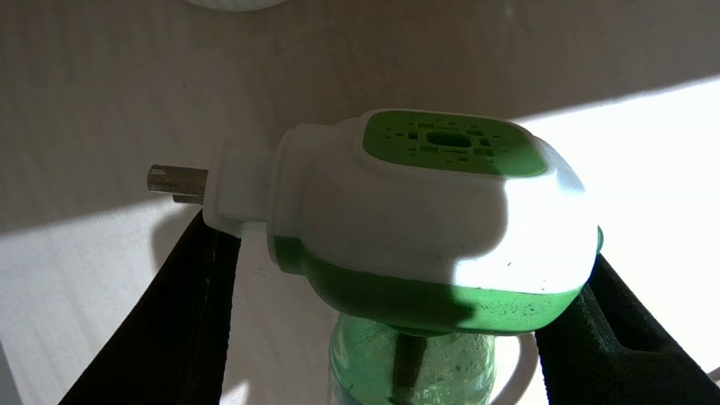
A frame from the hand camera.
[request] Give a pixel on the green liquid bottle, and its distance along the optical axis in centimetres.
[reply] [412, 379], 11.1 centimeters
[request] From this vantage point, how far off is point [328, 233]? Use centimetres.
[reply] 8.4
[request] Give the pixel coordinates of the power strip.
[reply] not in this picture
